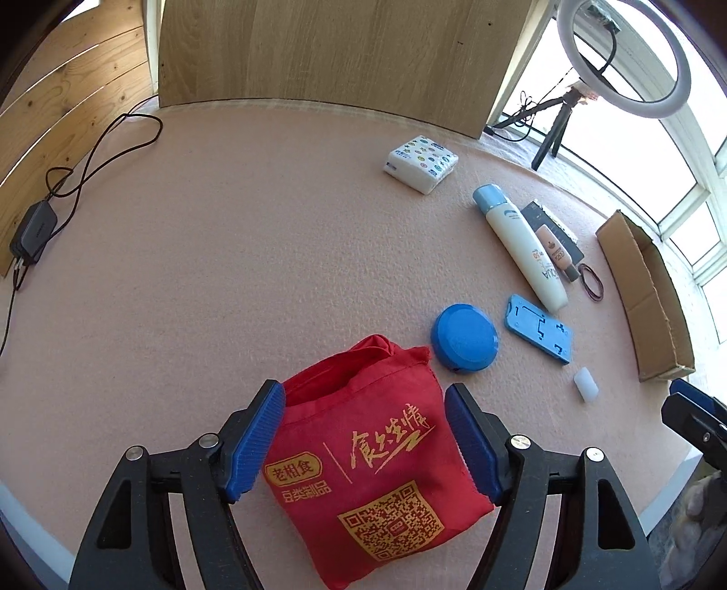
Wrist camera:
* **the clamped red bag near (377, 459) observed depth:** 10.6 centimetres
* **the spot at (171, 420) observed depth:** 12.8 centimetres
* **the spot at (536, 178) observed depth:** 35.8 centimetres
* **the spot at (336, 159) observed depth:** 25.9 centimetres
